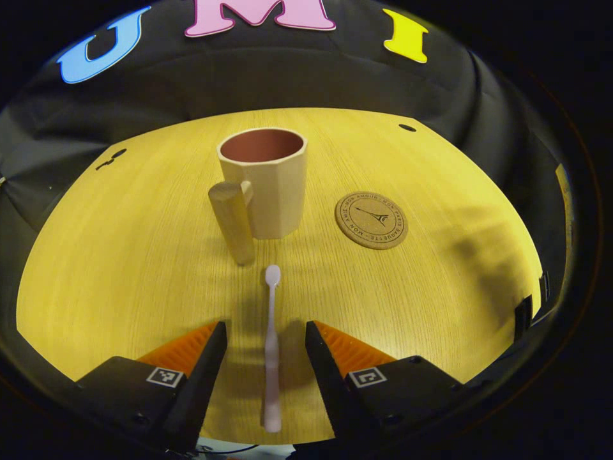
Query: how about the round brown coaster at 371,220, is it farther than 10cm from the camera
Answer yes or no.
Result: yes
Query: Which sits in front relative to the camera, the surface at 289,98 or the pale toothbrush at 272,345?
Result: the pale toothbrush at 272,345
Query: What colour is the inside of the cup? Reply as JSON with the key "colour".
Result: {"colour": "reddish brown"}
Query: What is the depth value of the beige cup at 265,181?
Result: about 14.6cm
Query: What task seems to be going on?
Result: Picking up the toothbrush-like stick
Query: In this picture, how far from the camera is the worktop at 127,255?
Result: about 17.9cm
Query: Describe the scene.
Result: A two-jawed gripper with orange inner pads reaches over a yellowish wooden table. A cup with a chunky handle, a round coaster and a slim toothbrush-like stick lie on it. Dark fabric hangs behind the table, with large colourful letters above.
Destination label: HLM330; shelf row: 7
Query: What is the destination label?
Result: The destination label is HLM330.
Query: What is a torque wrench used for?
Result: It tightens bolts or nuts to a set torque.
